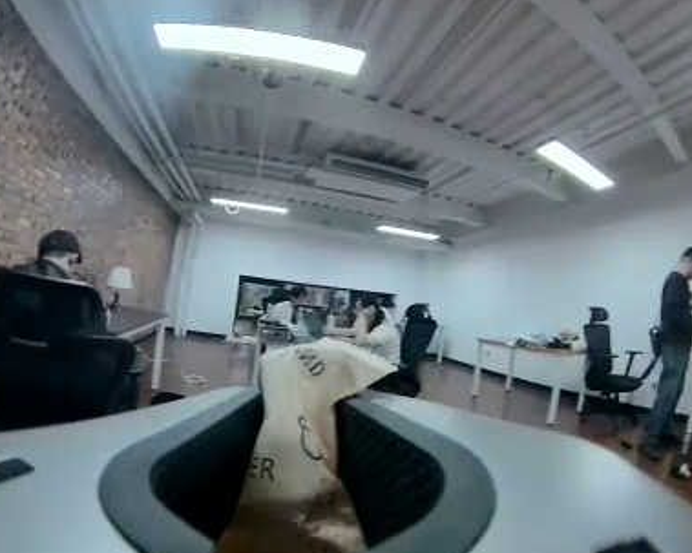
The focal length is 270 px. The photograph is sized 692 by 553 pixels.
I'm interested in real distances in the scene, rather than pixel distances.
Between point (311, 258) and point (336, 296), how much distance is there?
34.04 inches

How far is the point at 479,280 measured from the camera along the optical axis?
192.55 inches

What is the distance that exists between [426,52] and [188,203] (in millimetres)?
4143

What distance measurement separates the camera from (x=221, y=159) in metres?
3.19

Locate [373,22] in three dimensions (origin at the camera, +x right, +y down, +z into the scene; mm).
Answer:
(255, -1705, 1464)

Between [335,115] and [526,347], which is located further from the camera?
[526,347]

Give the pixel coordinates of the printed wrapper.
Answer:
(294, 473)

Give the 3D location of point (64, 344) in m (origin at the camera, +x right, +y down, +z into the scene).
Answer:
(-0.629, 0.172, 0.431)

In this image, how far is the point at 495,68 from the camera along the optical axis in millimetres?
1750

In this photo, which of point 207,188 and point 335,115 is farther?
point 207,188

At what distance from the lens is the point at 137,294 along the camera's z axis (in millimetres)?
3104

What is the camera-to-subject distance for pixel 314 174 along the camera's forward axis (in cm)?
318.3

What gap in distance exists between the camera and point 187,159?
3.04 m

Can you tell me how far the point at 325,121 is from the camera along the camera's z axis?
212.7 centimetres

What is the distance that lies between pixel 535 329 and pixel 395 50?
13.042ft

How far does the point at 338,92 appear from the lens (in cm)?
213.9

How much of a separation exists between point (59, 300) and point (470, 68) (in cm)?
272.3

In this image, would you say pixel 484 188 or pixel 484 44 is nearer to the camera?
pixel 484 44
